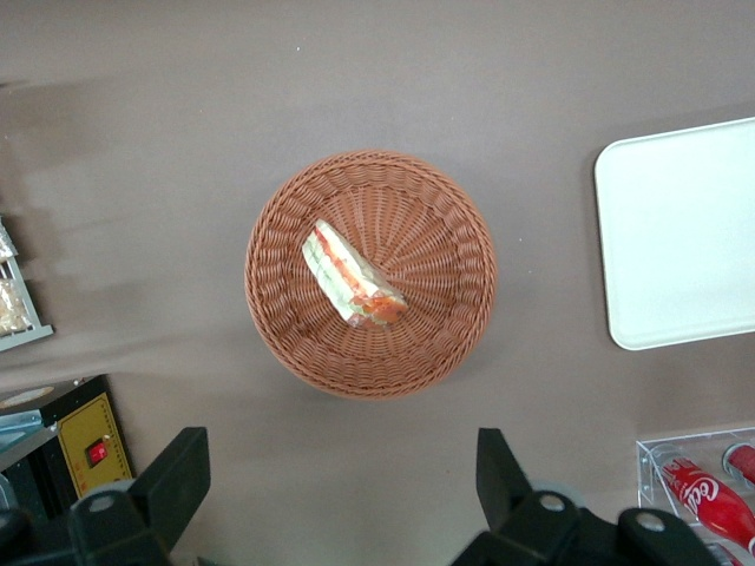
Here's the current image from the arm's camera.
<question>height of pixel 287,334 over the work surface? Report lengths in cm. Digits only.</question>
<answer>3.5</answer>
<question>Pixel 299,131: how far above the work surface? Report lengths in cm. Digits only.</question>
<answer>0.0</answer>
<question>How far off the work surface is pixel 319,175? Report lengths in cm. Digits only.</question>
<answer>4.8</answer>
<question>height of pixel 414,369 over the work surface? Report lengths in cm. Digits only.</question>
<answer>3.8</answer>
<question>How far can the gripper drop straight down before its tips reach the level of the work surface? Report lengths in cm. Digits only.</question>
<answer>43.2</answer>
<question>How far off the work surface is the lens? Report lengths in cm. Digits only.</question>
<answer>58.5</answer>
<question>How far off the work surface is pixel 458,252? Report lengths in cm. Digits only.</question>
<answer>1.9</answer>
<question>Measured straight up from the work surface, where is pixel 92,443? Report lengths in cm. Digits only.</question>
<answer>6.5</answer>
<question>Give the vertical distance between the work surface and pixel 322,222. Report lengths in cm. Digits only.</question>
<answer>2.6</answer>
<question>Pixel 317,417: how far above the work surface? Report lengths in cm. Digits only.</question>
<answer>0.0</answer>
